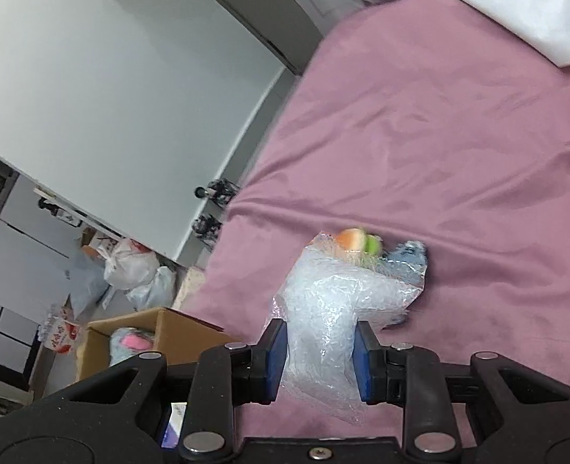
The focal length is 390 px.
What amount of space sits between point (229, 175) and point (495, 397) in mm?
1375

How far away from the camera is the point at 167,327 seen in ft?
0.92

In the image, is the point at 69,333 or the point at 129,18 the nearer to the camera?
the point at 129,18

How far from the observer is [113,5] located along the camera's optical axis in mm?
1042

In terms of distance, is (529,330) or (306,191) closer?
(529,330)

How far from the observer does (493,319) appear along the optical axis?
0.19 metres

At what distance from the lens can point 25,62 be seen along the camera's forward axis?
91.3cm

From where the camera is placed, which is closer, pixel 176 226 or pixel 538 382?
pixel 538 382

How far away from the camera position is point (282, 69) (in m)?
1.48

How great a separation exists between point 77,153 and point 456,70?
111.4 centimetres

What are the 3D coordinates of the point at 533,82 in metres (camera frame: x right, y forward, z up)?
(0.181, 0.234, 0.112)

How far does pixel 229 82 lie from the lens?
135.8 cm

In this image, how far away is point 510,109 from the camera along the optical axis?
0.791 feet

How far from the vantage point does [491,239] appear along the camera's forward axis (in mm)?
214

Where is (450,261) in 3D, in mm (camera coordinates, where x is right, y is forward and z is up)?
(101, 227, -18)

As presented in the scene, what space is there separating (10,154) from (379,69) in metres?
1.08

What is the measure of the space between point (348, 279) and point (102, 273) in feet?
6.33

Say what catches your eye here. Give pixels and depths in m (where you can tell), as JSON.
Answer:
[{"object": "pink bedspread", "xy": [547, 182], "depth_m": 0.198}, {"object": "clear bubble-wrap bag", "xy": [331, 309]}]
